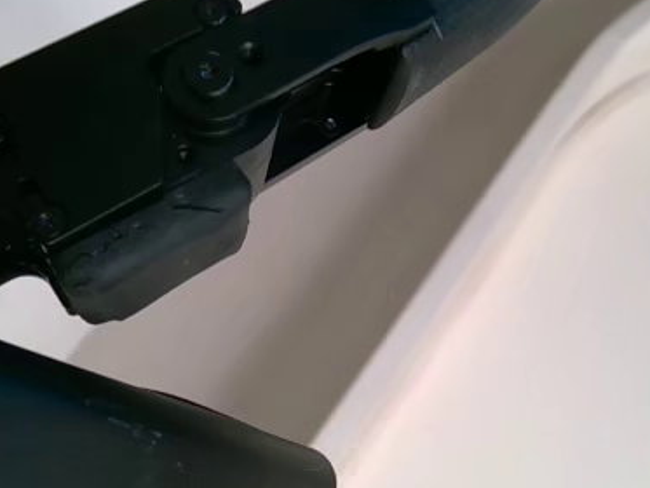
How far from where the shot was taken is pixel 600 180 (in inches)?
35.22

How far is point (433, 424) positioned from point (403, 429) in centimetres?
3.7

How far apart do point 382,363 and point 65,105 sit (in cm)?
72.0

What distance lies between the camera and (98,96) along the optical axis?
0.252 ft

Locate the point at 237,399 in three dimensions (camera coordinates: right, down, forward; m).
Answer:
(-0.105, 0.188, 0.813)

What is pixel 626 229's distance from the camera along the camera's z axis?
0.87 meters

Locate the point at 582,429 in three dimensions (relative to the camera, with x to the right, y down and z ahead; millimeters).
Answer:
(303, 219, 810)

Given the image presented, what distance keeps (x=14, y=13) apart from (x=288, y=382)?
0.55 m

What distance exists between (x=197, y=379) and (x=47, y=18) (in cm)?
45.9

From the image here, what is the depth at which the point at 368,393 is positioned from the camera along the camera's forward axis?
2.509 feet

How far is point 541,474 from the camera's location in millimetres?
805

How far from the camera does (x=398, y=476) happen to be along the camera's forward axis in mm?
827

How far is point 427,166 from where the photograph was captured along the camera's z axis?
90.1 centimetres

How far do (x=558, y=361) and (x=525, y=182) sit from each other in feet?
0.73

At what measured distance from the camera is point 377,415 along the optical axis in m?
0.79

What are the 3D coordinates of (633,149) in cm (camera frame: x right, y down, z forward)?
(39.1, -12.0, 89.5)

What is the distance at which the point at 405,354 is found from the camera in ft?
2.53

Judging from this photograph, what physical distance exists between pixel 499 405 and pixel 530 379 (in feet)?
0.16
